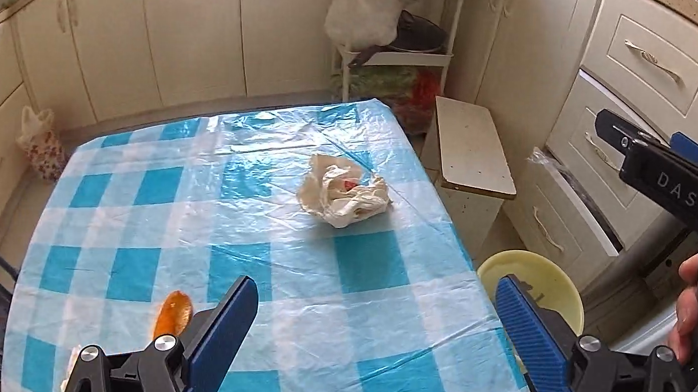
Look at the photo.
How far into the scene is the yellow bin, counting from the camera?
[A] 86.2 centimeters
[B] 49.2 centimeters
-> [B]
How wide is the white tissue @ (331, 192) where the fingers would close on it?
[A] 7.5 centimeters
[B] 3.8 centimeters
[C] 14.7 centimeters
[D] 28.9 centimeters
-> [A]
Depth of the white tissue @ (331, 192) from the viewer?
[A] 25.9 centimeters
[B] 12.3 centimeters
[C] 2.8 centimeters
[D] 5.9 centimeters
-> [A]
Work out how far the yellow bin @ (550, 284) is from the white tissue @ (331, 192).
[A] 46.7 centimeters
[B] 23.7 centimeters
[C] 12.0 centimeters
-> [A]
